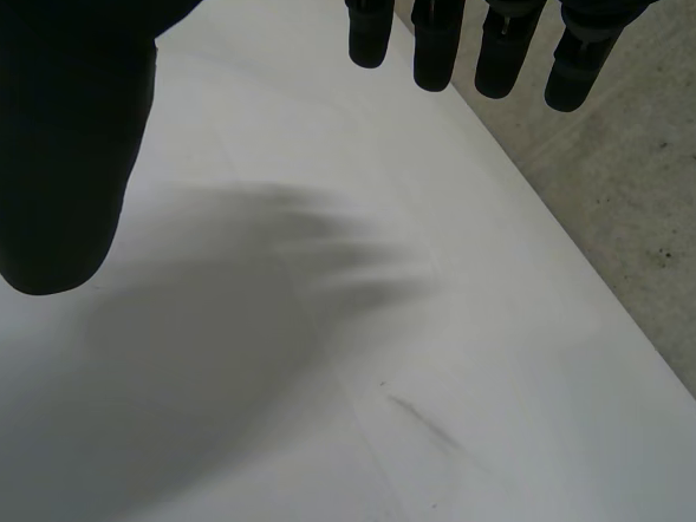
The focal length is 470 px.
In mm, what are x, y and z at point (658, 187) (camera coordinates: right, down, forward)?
(383, -91, 567)

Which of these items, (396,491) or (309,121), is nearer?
(396,491)

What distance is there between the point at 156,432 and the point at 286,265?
3.56 inches

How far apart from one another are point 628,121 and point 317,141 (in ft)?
1.599

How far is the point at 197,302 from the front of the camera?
0.163 meters

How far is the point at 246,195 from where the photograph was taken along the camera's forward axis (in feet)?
0.706

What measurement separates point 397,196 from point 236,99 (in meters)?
0.122

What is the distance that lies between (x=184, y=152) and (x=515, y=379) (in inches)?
8.62

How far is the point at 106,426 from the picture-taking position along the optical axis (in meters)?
0.123

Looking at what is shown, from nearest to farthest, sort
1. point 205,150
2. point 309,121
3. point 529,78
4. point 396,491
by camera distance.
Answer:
point 396,491 → point 205,150 → point 309,121 → point 529,78

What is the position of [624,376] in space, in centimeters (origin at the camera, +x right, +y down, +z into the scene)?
(24.9, 10.4, 41.7)

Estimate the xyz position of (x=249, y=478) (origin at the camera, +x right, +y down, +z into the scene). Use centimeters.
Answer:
(-2.9, 6.4, 13.8)

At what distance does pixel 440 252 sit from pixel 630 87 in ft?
1.494

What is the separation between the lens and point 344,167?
11.56 inches

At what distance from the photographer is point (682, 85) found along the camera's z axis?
1.793ft

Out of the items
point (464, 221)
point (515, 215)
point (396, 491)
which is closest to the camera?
point (396, 491)

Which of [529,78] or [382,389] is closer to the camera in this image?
[382,389]

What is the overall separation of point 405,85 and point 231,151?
350 mm

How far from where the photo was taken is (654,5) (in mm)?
561

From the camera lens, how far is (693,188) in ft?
1.786

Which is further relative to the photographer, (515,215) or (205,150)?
(515,215)

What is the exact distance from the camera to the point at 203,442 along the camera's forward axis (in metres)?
0.136

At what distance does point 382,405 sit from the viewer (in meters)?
0.189
